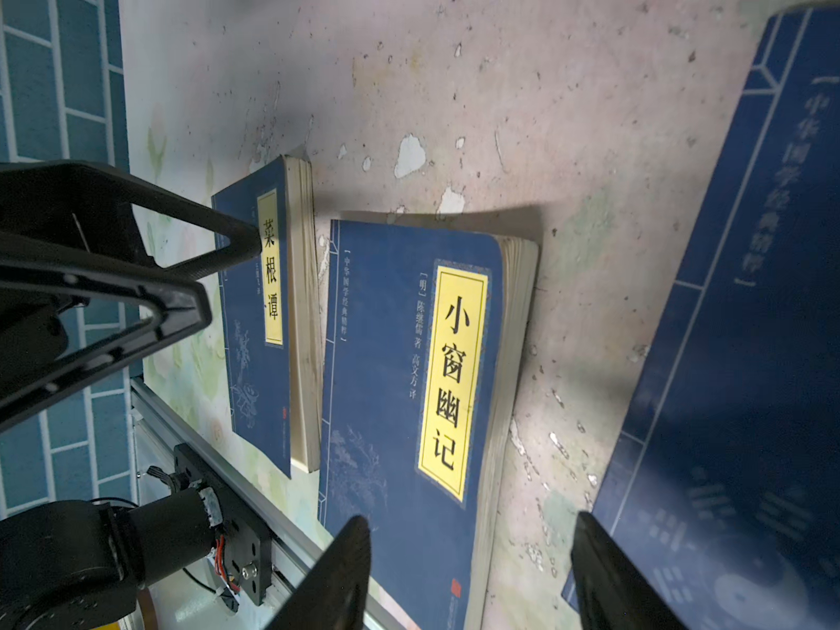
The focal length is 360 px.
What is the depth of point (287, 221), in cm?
21.7
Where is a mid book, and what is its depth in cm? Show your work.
Pixel: (427, 292)
Edge pixels: (396, 602), (435, 229)
Size in the image = √((435 − 396)² + (602 − 229)²) = 375 px
True size ≈ 18.1 cm
Distance from the camera = focal length × true size / size in the image = 360 × 18.1 / 375 = 17.4 cm
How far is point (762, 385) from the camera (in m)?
0.098
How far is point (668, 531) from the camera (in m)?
0.115
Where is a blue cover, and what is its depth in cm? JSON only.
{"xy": [780, 500], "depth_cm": 9.7}
